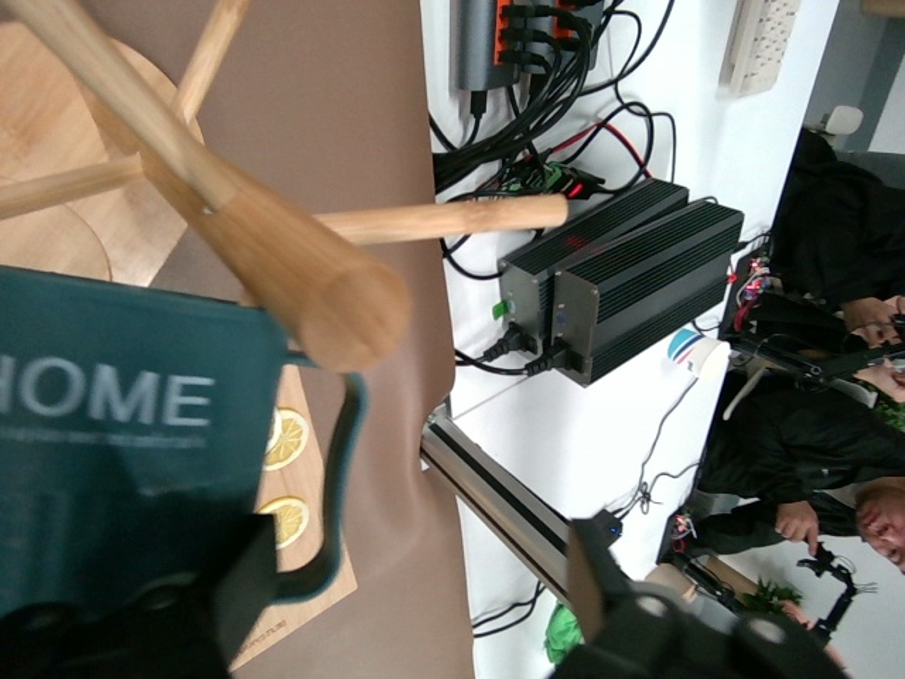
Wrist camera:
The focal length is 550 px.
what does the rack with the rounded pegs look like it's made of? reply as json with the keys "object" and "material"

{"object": "rack with rounded pegs", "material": "wood"}

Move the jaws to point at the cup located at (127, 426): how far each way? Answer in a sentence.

Jog 5.8 centimetres left and 5.0 centimetres up.

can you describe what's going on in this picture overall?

the view is turned sideways and shows a mug near a peg rack on a brown surface, with a board with lemon slices on it behind the mug. next to that is a white table with black electronics boxes and lots of cables. a few people in dark clothes are in the background on the right.

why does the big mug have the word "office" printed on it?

it doesn't say "office", the word printed on the mug is "home".

